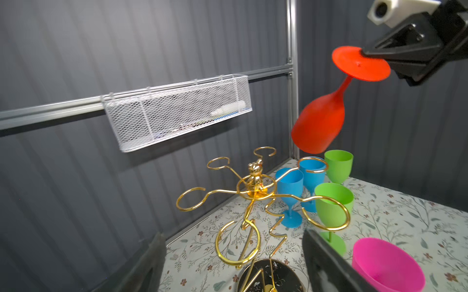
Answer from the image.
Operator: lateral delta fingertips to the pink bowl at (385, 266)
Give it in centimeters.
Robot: Right by 26.9 cm.
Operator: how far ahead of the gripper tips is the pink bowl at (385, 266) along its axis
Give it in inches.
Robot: 4.1 in.
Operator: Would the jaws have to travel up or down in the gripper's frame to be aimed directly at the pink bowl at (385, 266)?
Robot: Down.
